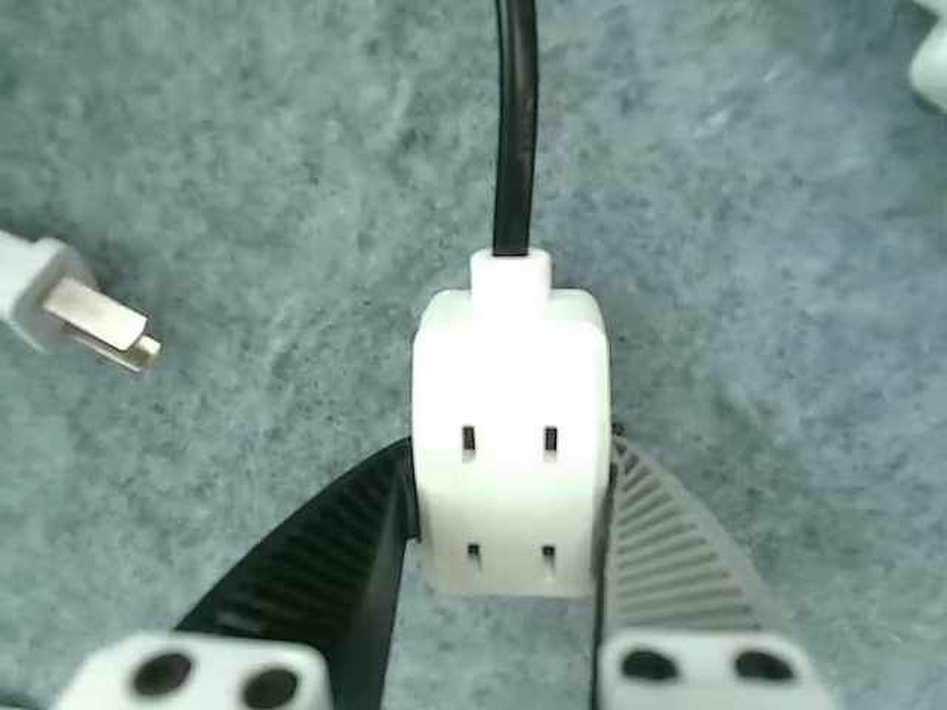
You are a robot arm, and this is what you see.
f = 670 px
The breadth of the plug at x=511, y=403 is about 31 millimetres.
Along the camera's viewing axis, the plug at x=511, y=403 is 102 millimetres out.
